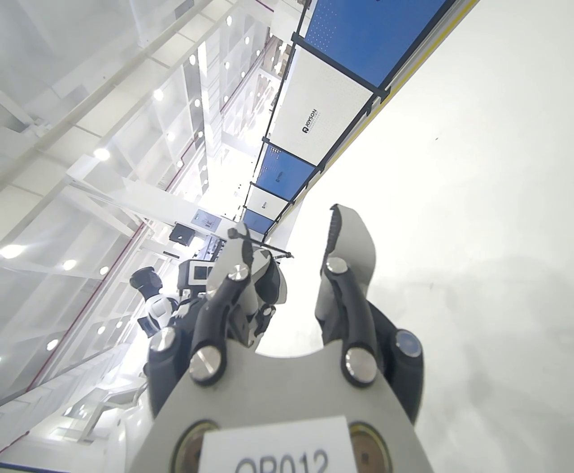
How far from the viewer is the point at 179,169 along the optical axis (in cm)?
570.4

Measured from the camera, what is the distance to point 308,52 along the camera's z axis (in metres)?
1.922

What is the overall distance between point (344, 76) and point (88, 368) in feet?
25.452

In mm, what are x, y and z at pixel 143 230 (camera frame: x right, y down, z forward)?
(-3757, 65, 5115)

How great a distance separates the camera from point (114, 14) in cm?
334.8

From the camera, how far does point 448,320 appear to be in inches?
5.71

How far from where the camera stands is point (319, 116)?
2.375m

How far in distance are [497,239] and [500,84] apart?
159 millimetres

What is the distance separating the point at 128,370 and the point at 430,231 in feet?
22.096

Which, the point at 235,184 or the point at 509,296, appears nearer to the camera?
the point at 509,296

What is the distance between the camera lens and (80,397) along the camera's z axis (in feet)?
14.389

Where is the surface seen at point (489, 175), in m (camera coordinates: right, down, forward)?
(0.161, -0.042, 0.163)

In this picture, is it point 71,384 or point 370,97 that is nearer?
point 370,97

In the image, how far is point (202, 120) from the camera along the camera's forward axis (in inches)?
223.11

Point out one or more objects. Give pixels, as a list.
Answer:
- zip tie [269, 247]

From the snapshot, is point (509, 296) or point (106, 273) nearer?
point (509, 296)

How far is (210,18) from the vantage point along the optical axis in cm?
446.2

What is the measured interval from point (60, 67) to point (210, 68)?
286.9 cm
